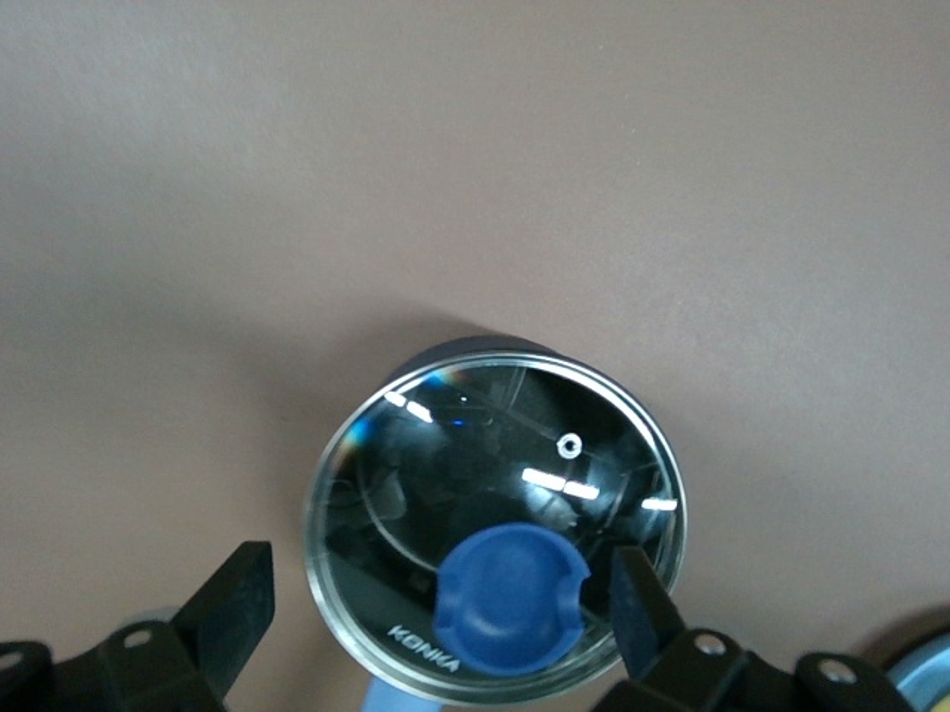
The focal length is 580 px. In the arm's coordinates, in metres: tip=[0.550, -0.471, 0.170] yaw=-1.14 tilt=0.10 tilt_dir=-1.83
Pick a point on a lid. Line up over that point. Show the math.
Lid: pixel (483, 438)
Where the gripper would land: (438, 450)
Offset right in the image: about 0.023 m
Offset up in the image: about 0.004 m
Image right, in the arm's axes = (cos(yaw), sin(yaw)) = (cos(-1.14), sin(-1.14)) = (0.418, -0.909)
Image up, in the arm's axes = (-sin(yaw), cos(yaw)) = (0.909, 0.418)
Move = offset right * image right + offset up * image up = 0.023 * (0.418, -0.909) + 0.004 * (0.909, 0.418) = (0.013, -0.019) m
Target = tip + move = (0.550, -0.471) + (0.013, -0.019) = (0.563, -0.490) m
Length of the move = sqrt(0.013^2 + (-0.019)^2) = 0.023 m
Lined up to begin with (within 0.02 m)? 0.023 >= 0.02, so no
